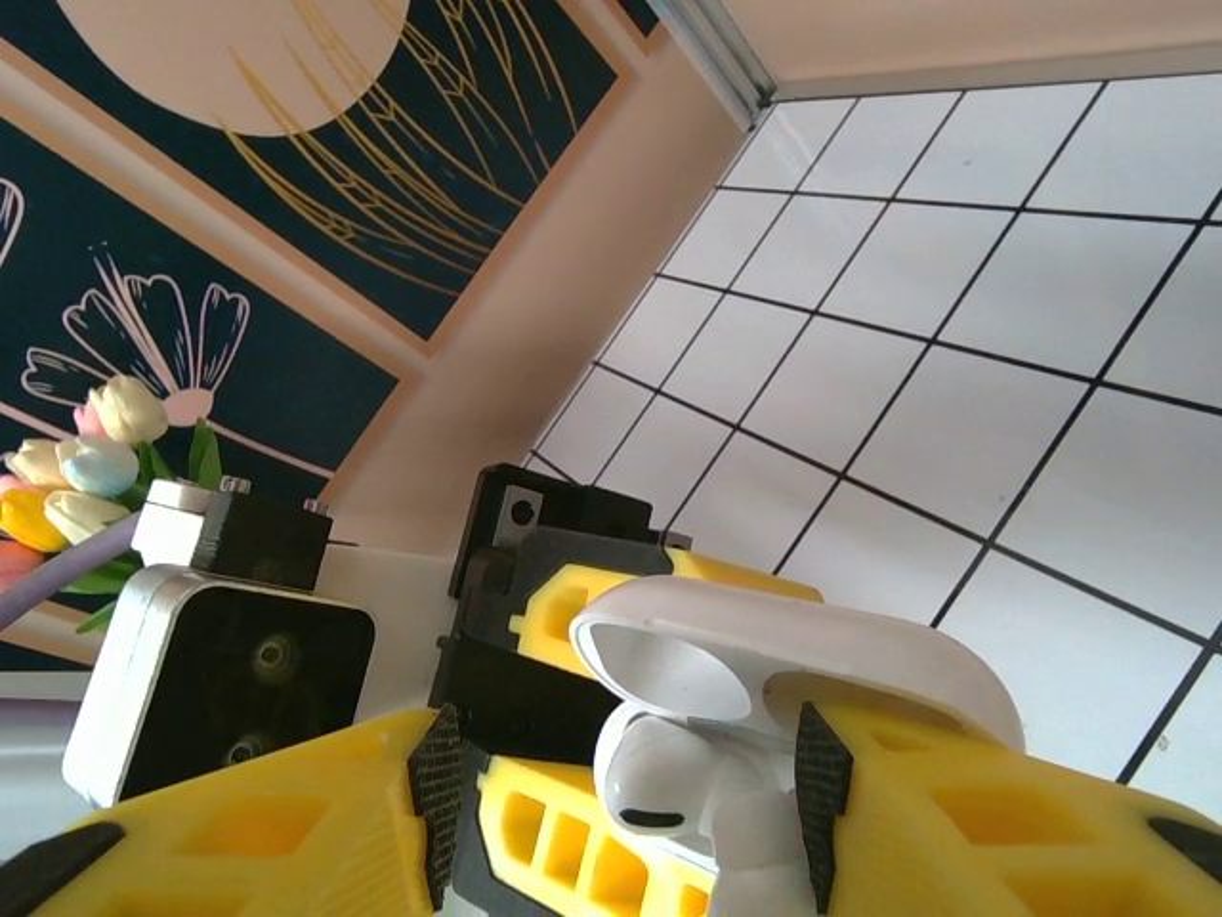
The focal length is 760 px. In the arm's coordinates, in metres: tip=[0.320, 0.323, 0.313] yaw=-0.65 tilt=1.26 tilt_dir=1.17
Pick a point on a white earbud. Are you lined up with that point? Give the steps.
White earbud: pixel (669, 778)
Spot straight below the gripper: (699, 777)
Offset right in the image: about -0.004 m
Offset up in the image: about 0.001 m
Image right, in the arm's axes = (cos(yaw), sin(yaw)) = (cos(-0.65), sin(-0.65)) = (0.796, -0.605)
Image up, in the arm's axes = (-sin(yaw), cos(yaw)) = (0.605, 0.796)
Move = offset right * image right + offset up * image up = -0.004 * (0.796, -0.605) + 0.001 * (0.605, 0.796) = (-0.003, 0.003) m
Goal = tip + move = (0.320, 0.323) + (-0.003, 0.003) = (0.317, 0.326) m
Length of the move = sqrt((-0.003)^2 + 0.003^2) = 0.004 m
Lined up (within 0.02 m)? 0.004 < 0.02, so yes
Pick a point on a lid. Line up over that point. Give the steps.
Lid: pixel (684, 648)
Spot straight below the gripper: (699, 777)
Offset right in the image: about 0.007 m
Offset up in the image: about 0.013 m
Image right, in the arm's axes = (cos(yaw), sin(yaw)) = (cos(-0.65), sin(-0.65)) = (0.796, -0.605)
Image up, in the arm's axes = (-sin(yaw), cos(yaw)) = (0.605, 0.796)
Move = offset right * image right + offset up * image up = 0.007 * (0.796, -0.605) + 0.013 * (0.605, 0.796) = (0.013, 0.006) m
Goal = tip + move = (0.320, 0.323) + (0.013, 0.006) = (0.333, 0.329) m
Length of the move = sqrt(0.013^2 + 0.006^2) = 0.014 m
Lined up before the move (within 0.02 m)? 0.014 < 0.02, so yes
